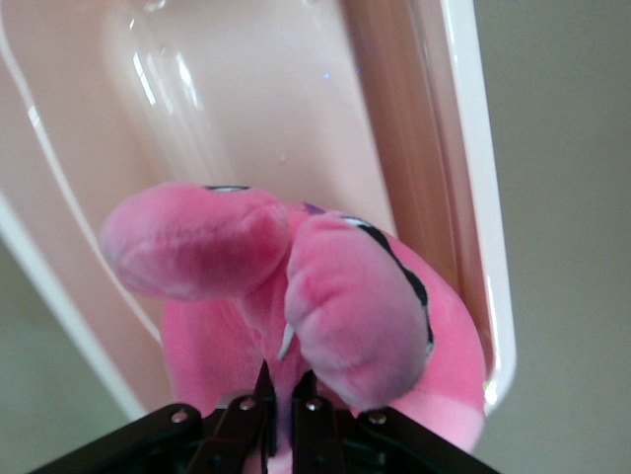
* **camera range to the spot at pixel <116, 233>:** 12 centimeters.
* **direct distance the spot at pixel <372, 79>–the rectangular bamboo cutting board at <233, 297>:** Can't see any rectangular bamboo cutting board.
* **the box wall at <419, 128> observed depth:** 28 centimeters.
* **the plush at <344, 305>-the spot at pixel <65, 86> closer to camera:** The plush at <344, 305>.
